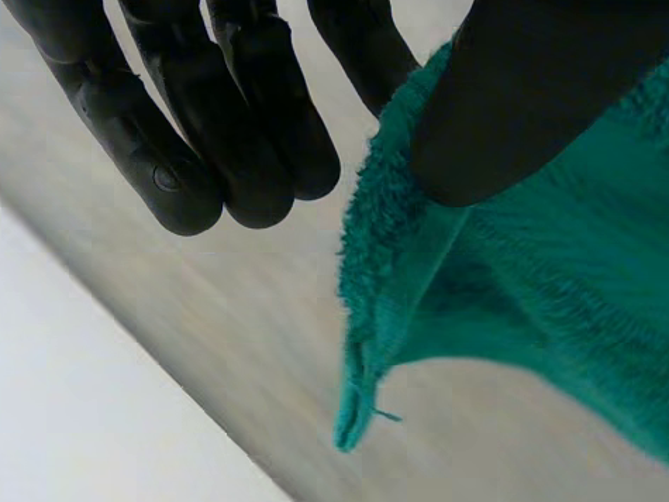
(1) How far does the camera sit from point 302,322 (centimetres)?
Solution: 58.9 cm
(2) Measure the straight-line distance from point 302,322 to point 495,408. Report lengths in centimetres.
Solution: 21.3 cm
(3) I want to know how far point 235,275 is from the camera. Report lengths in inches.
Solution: 23.4 in
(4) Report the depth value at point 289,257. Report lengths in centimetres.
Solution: 57.5 cm
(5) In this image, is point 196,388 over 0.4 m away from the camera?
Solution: yes
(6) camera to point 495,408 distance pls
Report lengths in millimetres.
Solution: 561 mm
